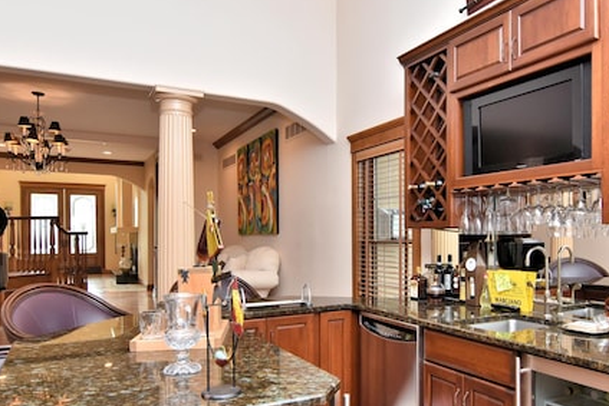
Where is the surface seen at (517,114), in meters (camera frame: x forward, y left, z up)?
(2.52, -1.15, 0.48)

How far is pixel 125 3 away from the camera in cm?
467

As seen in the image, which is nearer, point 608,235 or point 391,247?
point 608,235

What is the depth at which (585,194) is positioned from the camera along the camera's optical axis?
92.7 inches

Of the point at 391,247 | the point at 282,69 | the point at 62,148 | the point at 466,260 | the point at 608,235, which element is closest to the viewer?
the point at 608,235

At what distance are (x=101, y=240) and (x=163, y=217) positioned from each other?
12.5 meters

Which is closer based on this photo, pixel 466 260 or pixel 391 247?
pixel 466 260

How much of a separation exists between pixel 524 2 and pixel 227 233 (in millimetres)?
8115

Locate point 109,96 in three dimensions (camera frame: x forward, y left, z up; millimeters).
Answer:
(6422, 2363, 1287)

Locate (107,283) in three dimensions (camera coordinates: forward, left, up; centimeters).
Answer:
(1332, 513, -216)

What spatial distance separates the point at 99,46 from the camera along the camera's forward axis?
15.0 ft

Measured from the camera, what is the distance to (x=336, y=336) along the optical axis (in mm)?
3151

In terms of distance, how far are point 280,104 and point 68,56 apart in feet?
6.31

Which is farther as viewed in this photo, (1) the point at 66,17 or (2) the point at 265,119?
(2) the point at 265,119

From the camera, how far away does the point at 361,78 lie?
4.88 metres

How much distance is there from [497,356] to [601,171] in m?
0.93

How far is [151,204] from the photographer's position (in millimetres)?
10985

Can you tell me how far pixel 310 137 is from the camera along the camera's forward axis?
6085 millimetres

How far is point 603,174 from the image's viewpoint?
1973 mm

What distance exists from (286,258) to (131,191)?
9.64m

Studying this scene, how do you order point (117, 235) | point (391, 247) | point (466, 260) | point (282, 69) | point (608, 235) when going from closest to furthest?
point (608, 235) → point (466, 260) → point (391, 247) → point (282, 69) → point (117, 235)

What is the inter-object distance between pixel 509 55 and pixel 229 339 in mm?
1991

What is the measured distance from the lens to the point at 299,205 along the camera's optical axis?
6.44 meters
